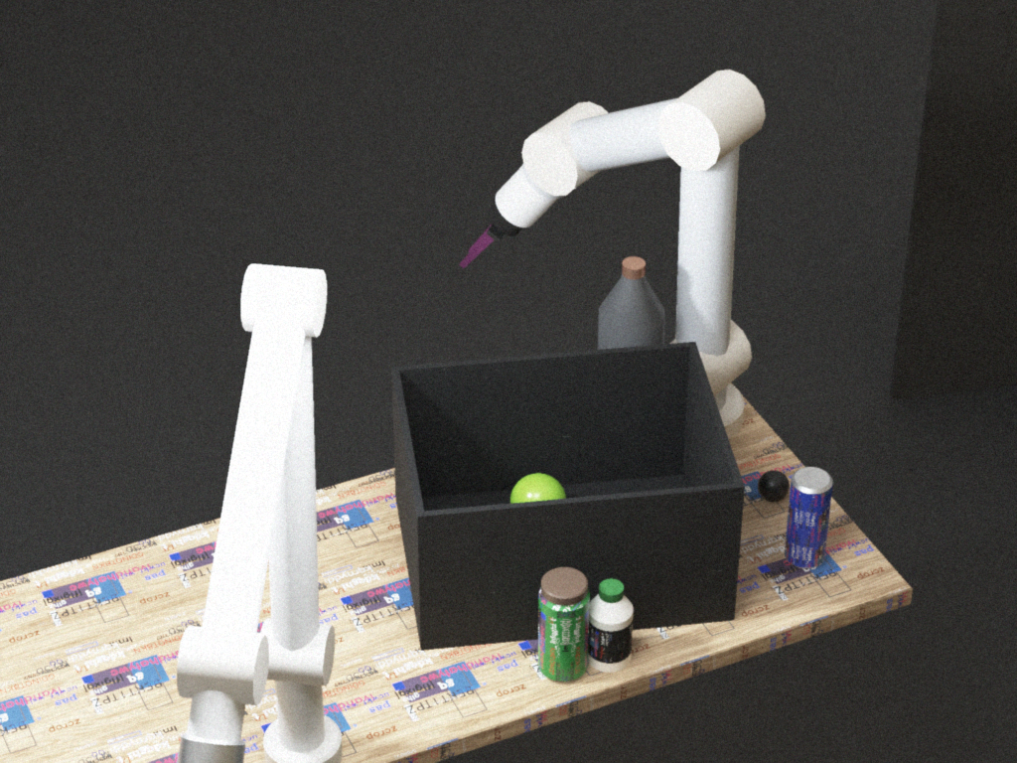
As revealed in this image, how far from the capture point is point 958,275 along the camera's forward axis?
463.2 centimetres

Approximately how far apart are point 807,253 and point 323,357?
104.2cm

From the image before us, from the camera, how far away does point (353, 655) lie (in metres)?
3.13

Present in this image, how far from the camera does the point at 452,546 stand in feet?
9.97

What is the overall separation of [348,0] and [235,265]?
112.9 centimetres

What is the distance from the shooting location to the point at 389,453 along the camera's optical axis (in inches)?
183.27

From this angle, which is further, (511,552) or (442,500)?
(442,500)

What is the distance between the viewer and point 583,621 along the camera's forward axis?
3038 millimetres

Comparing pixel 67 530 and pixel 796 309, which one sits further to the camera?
pixel 796 309

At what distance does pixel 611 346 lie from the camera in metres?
3.31

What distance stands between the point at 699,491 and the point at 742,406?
45.6cm

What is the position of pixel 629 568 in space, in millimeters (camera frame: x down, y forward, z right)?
(231, 3102, 149)

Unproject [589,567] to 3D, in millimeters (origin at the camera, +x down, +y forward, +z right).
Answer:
(229, 3092, 100)

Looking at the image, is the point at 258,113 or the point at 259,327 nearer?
the point at 259,327

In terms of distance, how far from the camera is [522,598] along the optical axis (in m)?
3.11

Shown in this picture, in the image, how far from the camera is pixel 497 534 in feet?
9.97

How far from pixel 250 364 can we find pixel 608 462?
891mm
